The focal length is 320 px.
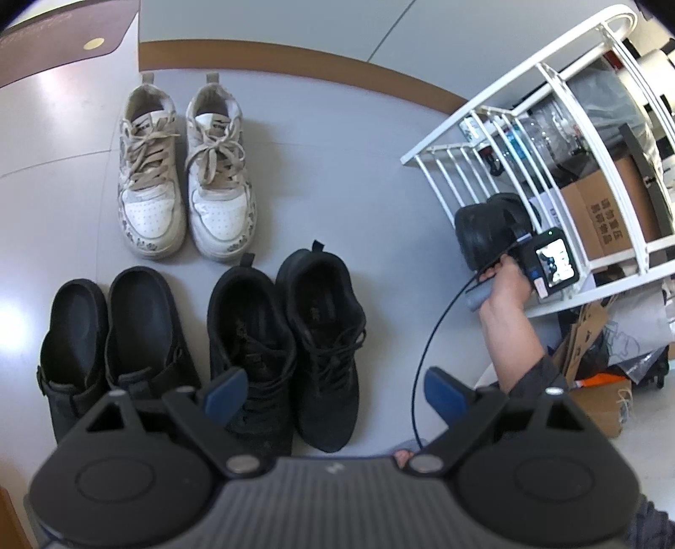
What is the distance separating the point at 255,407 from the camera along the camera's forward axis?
34.5cm

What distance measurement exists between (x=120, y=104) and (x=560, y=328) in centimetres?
129.7

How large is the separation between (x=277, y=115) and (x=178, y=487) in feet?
2.099

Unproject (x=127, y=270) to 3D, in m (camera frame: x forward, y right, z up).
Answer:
(0.351, -0.279, 0.037)

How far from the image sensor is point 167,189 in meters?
0.367

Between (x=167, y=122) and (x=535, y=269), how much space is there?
0.565 meters

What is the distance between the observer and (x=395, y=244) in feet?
1.921

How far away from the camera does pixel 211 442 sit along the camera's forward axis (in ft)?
0.216

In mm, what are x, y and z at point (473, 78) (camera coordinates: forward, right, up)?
(604, 358, 571)

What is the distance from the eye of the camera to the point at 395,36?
475mm

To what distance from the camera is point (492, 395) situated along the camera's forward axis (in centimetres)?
8.6

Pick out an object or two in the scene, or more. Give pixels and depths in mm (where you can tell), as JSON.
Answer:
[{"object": "floor", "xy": [338, 178], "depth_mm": 565}, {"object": "black cable", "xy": [422, 357]}, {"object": "black sneakers", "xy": [287, 338], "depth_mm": 357}]

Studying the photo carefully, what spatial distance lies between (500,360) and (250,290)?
1.170 ft

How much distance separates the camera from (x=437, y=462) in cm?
5.9

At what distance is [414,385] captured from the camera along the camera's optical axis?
0.540 metres

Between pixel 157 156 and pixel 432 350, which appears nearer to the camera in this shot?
pixel 157 156

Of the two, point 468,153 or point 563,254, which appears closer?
point 563,254

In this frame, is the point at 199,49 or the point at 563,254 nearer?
the point at 563,254
